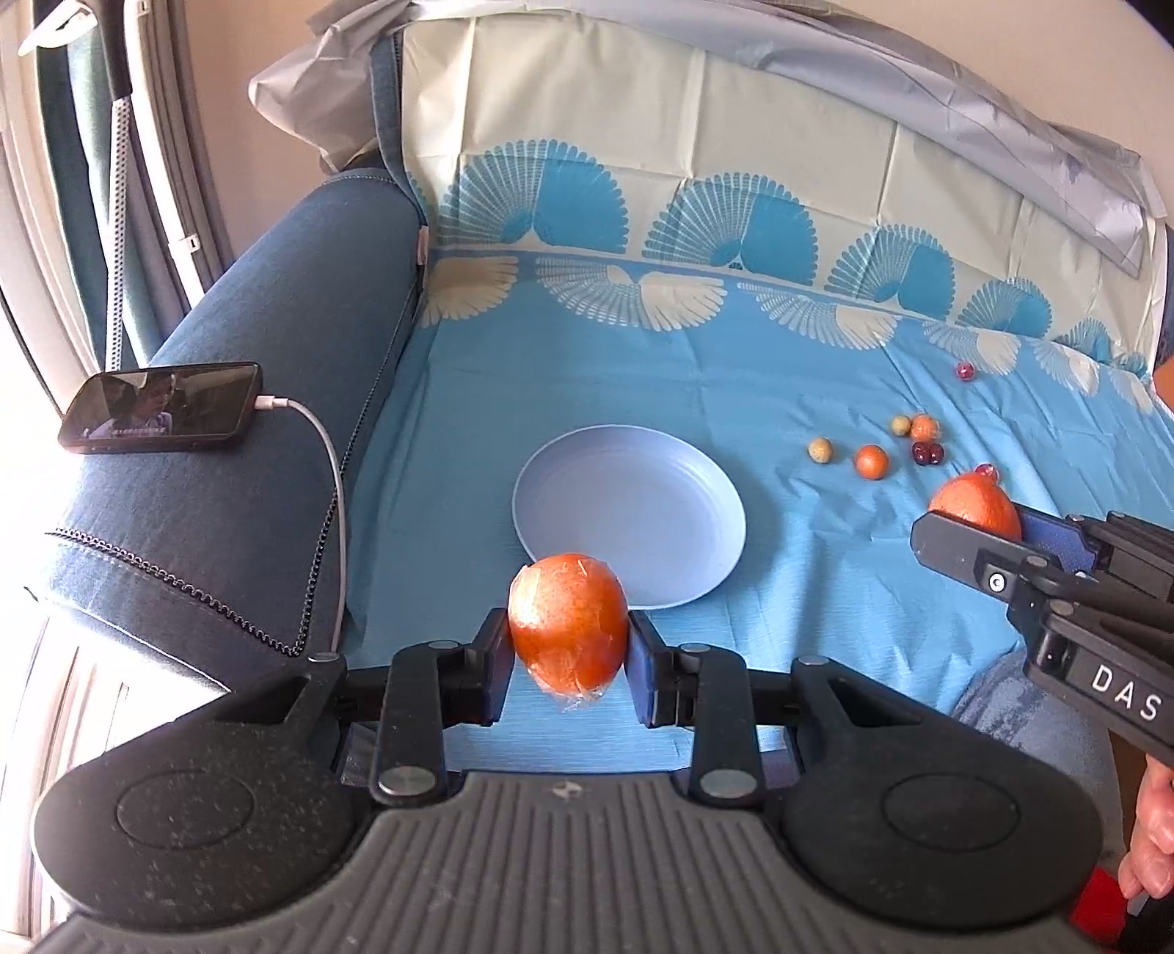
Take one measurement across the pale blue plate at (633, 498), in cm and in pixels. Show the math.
True size ≈ 19.5 cm
Edges: (529, 460), (735, 563)
Size in the image = √((735 - 529)² + (563 - 460)²) = 230 px
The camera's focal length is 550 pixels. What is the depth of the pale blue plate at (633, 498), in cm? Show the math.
Depth = focal length × true size / size in the image = 550 × 19.5 / 230 = 46.6 cm
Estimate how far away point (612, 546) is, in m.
0.446
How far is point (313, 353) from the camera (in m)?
0.403
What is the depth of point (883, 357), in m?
0.673
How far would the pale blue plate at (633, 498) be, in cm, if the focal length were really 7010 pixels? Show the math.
Depth = focal length × true size / size in the image = 7010 × 19.5 / 230 = 594.3 cm
